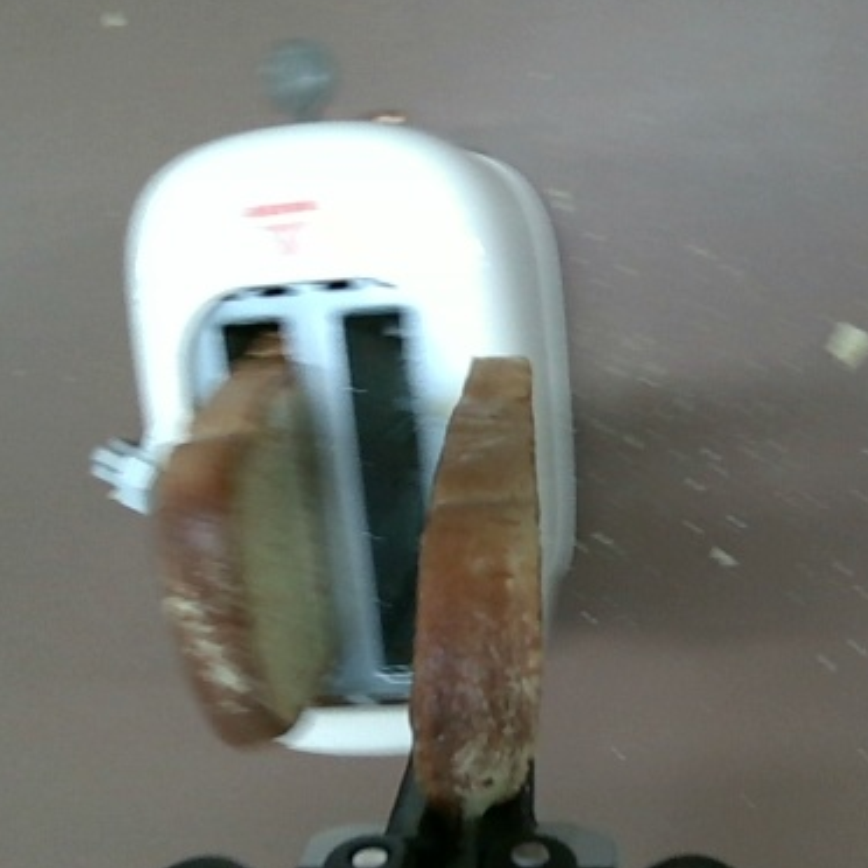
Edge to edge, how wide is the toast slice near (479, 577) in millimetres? 19 mm
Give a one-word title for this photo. Toaster
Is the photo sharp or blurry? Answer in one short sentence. The photo is rather blurry, especially around the item on the left.
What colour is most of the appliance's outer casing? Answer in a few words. White
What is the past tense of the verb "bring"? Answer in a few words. Brought
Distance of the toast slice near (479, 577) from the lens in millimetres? 139 mm
